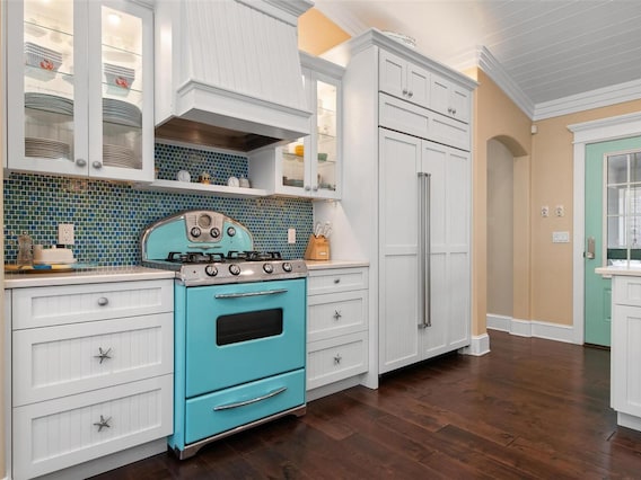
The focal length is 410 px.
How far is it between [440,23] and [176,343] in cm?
349

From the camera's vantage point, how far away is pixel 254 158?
9.91 ft

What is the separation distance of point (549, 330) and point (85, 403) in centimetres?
459

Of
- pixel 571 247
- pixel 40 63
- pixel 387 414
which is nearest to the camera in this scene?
pixel 40 63

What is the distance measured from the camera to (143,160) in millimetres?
2285

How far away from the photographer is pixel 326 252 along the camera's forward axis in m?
3.26

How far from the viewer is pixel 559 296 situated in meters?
4.52

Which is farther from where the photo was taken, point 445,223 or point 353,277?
point 445,223

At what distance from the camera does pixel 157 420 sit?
2.04 metres

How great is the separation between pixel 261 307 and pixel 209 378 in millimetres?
459

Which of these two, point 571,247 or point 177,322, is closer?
point 177,322

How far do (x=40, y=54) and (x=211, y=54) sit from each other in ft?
2.63

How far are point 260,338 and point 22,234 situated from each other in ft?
4.40

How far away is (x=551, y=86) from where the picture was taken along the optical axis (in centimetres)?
431

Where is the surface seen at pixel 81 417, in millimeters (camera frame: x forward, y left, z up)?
(1830, 1055, -786)

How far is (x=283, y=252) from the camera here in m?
3.28

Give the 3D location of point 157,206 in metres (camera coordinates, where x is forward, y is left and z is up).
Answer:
(2.63, 1.04, 0.21)

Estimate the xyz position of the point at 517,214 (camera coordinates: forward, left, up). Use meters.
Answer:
(4.85, -2.39, 0.31)

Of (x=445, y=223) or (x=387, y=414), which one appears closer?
(x=387, y=414)

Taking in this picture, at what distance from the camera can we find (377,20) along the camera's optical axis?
378 centimetres

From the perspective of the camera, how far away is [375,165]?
303 cm

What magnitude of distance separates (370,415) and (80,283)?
1814 mm

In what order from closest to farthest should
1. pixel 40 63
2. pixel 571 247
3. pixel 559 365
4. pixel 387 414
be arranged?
1. pixel 40 63
2. pixel 387 414
3. pixel 559 365
4. pixel 571 247
